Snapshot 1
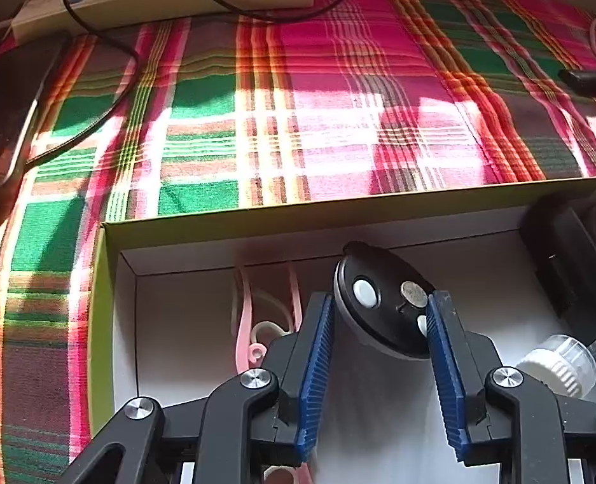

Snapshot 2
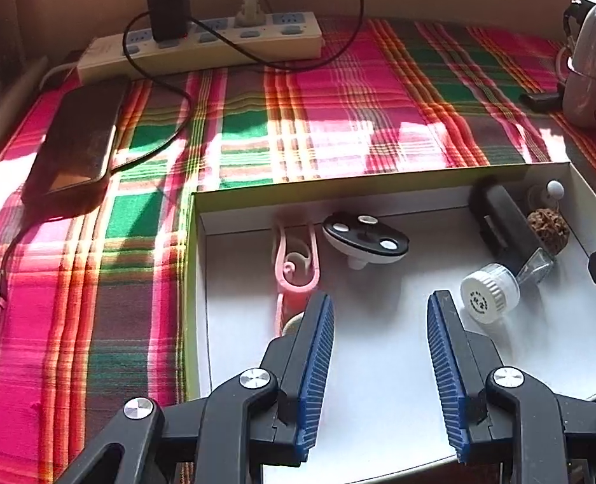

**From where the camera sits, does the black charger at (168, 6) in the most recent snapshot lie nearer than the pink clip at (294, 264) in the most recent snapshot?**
No.

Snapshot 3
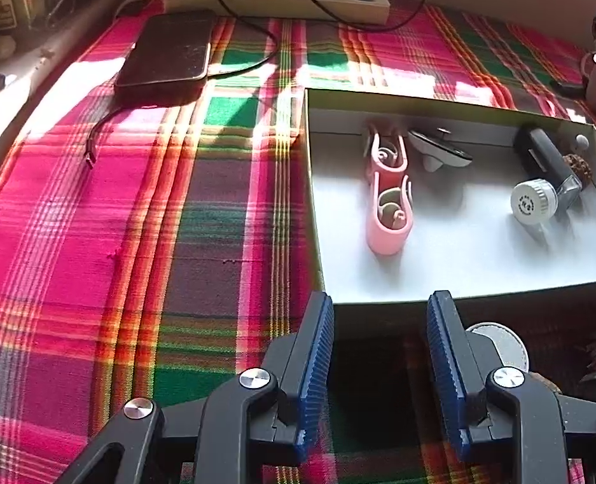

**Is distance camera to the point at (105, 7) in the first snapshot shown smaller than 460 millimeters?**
Yes.

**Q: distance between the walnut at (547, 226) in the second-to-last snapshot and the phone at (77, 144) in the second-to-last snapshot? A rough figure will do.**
The straight-line distance between the walnut at (547, 226) in the second-to-last snapshot and the phone at (77, 144) in the second-to-last snapshot is 334 millimeters.

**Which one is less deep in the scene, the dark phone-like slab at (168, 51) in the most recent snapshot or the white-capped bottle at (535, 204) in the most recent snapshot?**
From the camera's viewpoint, the closer of the dark phone-like slab at (168, 51) in the most recent snapshot and the white-capped bottle at (535, 204) in the most recent snapshot is the white-capped bottle.

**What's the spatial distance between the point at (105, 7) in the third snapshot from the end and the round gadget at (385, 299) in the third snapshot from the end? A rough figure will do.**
From the point at (105, 7) in the third snapshot from the end to the round gadget at (385, 299) in the third snapshot from the end it is 279 millimeters.

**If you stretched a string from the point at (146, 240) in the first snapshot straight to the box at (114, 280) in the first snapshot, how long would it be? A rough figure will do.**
From the point at (146, 240) in the first snapshot to the box at (114, 280) in the first snapshot it is 17 millimeters.

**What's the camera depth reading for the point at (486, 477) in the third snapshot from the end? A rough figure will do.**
The point at (486, 477) in the third snapshot from the end appears at a camera distance of 107 millimeters.

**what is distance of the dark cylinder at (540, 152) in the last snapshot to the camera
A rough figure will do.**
From the look of it, the dark cylinder at (540, 152) in the last snapshot is 229 millimeters from the camera.

